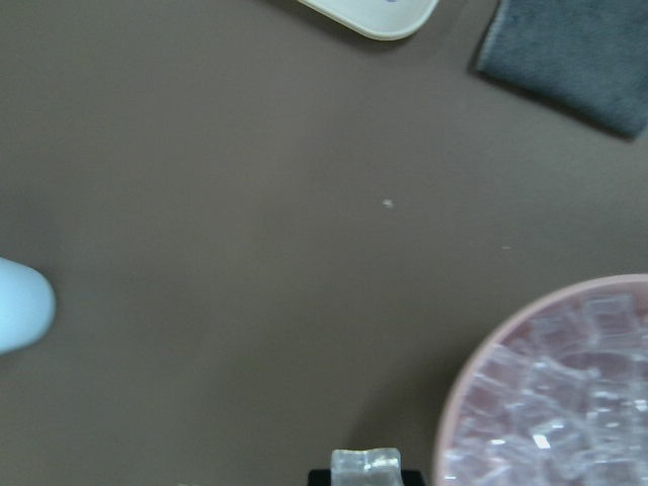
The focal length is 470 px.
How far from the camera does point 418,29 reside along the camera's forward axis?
34.2cm

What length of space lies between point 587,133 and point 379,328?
195 millimetres

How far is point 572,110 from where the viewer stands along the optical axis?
0.32 meters

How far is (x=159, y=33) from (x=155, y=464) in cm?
31.9

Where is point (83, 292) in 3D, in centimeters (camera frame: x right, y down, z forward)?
(-17.7, 3.7, 34.3)

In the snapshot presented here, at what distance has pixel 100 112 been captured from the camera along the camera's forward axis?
14.26 inches

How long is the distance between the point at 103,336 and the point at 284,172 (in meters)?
0.17

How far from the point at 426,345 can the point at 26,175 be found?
0.33 m

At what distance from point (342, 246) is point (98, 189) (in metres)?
0.19

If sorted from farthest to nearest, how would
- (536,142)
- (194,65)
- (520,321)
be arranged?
(194,65) → (536,142) → (520,321)

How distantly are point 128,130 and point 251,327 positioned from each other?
179 millimetres

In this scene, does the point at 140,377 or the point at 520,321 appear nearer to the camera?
the point at 520,321

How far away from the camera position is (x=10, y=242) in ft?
1.17

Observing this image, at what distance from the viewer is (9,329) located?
29.1cm

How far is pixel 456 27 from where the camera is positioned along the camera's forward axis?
33.9cm

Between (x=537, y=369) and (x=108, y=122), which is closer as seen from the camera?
(x=537, y=369)

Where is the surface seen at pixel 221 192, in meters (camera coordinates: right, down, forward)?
(-0.076, -0.036, 0.342)

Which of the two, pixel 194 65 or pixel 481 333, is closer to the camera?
pixel 481 333

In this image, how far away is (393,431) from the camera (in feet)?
1.00

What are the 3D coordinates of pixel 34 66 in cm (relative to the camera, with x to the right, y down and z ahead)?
(-23.4, -14.1, 37.5)

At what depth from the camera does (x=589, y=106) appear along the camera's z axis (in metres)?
0.32

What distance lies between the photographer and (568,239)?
310 mm

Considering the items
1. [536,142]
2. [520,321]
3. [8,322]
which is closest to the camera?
[520,321]
